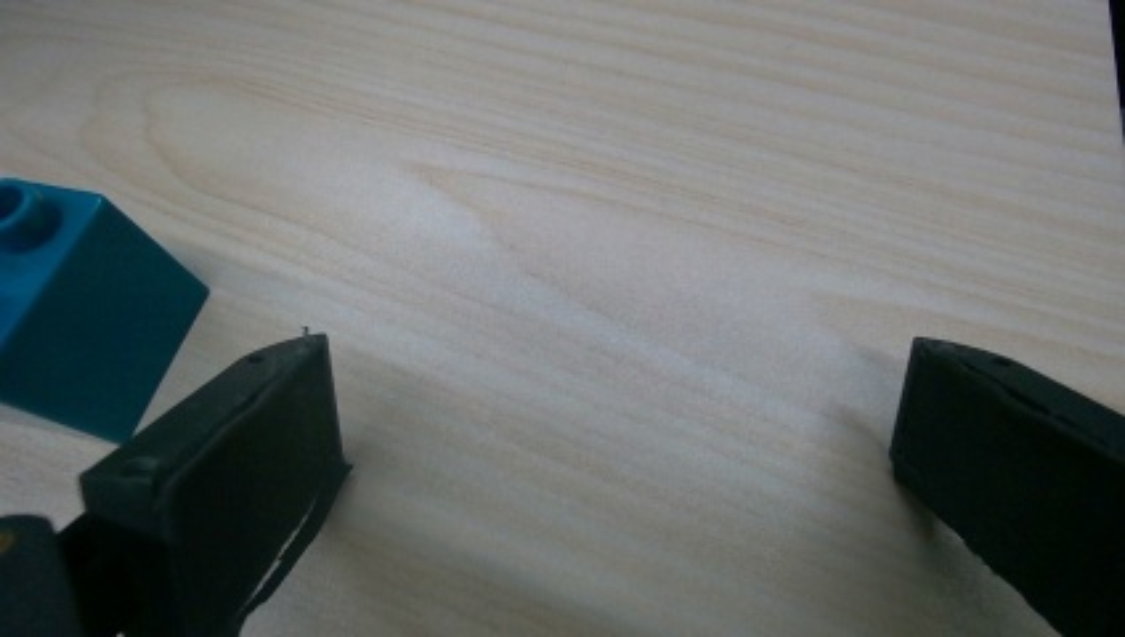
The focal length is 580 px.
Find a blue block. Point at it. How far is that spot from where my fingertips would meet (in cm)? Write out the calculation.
Where the fingertips would meet: pixel (607, 351), depth ≈ 11.2 cm
Blue block: pixel (104, 298), depth ≈ 8.8 cm
Ahead = object depth − fingertip depth = 8.8 − 11.2 = -2.4 cm
Right of the fingertips ≈ -7.9 cm
Down from the fingertips ≈ -1.0 cm
Total distance = √(ahead² + right² + down²) = √((-2.4)² + (-7.9)² + (-1.0)²) = 8.3 cm
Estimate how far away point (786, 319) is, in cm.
10.8
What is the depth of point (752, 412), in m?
0.100
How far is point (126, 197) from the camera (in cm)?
12.3
